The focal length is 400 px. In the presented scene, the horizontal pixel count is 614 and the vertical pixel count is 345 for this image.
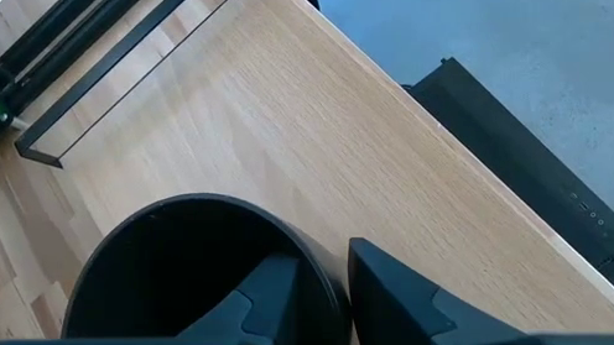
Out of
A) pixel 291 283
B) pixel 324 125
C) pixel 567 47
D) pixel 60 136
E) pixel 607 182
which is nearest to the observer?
pixel 291 283

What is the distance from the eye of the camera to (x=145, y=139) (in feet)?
0.88

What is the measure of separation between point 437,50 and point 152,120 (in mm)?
1189

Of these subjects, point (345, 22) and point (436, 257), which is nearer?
point (436, 257)

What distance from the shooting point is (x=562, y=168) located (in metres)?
0.66

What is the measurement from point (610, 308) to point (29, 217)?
54.1cm

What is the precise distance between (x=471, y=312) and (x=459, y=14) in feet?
4.63

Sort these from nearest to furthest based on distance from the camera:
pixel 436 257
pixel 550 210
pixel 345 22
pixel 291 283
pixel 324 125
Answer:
pixel 291 283 → pixel 436 257 → pixel 324 125 → pixel 550 210 → pixel 345 22

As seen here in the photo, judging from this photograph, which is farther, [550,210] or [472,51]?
[472,51]

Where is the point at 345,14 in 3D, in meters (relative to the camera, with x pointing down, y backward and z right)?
(-0.541, -1.396, 0.132)

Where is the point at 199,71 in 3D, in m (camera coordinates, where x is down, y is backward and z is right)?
(-0.068, -0.269, -0.072)

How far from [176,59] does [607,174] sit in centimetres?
119.8

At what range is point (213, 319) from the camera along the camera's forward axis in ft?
0.20

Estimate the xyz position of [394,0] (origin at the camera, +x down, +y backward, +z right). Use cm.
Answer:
(-57.1, -136.4, 28.9)

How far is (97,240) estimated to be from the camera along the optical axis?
1.402 ft

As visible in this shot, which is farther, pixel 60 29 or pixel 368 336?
pixel 60 29

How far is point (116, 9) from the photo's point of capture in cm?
49.8

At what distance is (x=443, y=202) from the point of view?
21.1 cm

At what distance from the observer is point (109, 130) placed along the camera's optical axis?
0.28 m

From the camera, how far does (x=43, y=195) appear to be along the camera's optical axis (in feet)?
1.51

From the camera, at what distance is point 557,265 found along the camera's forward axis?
192mm

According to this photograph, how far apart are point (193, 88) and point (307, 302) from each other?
20.8 cm

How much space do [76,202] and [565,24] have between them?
1.35 m
